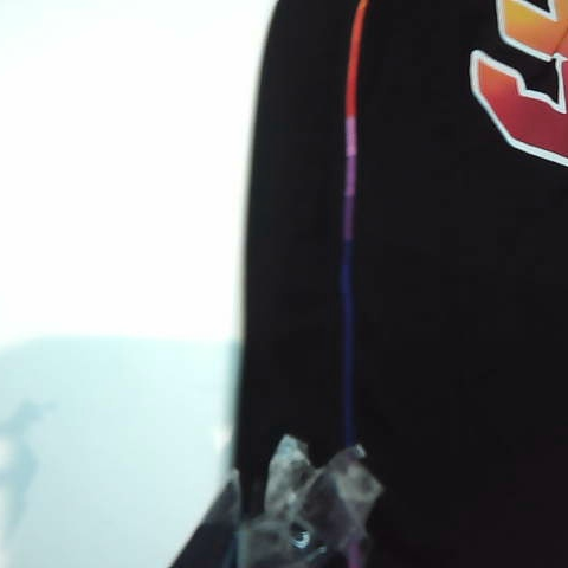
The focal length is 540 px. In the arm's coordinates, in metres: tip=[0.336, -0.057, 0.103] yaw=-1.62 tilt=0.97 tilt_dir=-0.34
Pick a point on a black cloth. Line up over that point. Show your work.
Black cloth: at (510, 266)
Going straight down, the gripper lands at: (166, 505)
Offset right in the image ≈ 0.142 m
Offset up in the image ≈ 0.104 m
Image right, in the arm's axes = (cos(yaw), sin(yaw)) = (cos(-1.62), sin(-1.62)) = (-0.049, -0.999)
Image up, in the arm's axes = (-sin(yaw), cos(yaw)) = (0.999, -0.049)
Move = offset right * image right + offset up * image up = 0.142 * (-0.049, -0.999) + 0.104 * (0.999, -0.049) = (0.097, -0.147) m
New position = tip + move = (0.336, -0.057) + (0.097, -0.147) = (0.433, -0.204) m
Length of the move = sqrt(0.097^2 + (-0.147)^2) = 0.176 m
Lined up before the move (within 0.02 m)? 0.176 >= 0.02, so no
